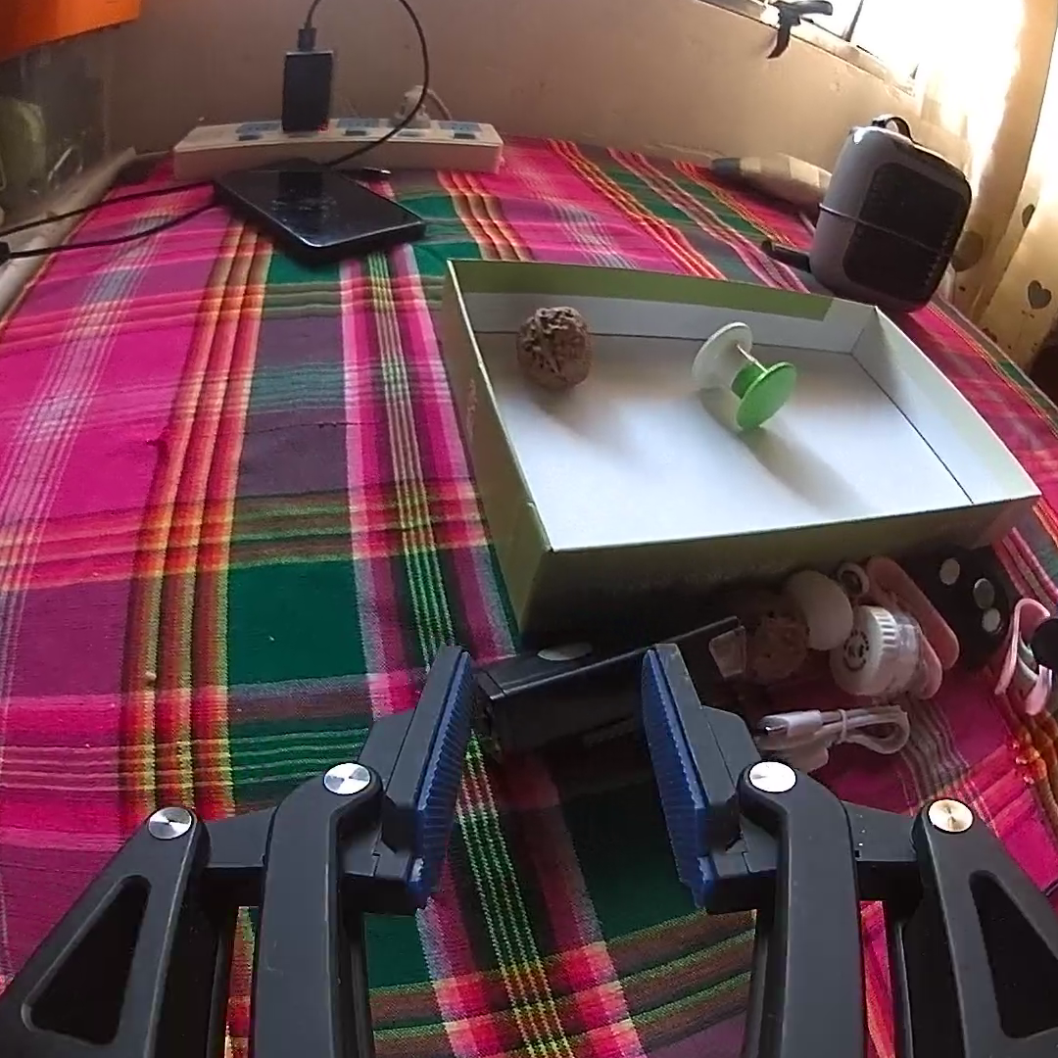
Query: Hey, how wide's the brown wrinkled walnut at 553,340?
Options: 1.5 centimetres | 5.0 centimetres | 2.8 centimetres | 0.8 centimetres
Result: 2.8 centimetres
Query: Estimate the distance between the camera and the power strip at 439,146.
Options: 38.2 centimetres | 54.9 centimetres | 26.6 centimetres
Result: 38.2 centimetres
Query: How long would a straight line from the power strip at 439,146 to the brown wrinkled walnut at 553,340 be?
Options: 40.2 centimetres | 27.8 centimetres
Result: 27.8 centimetres
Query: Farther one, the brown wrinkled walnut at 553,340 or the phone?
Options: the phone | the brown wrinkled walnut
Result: the phone
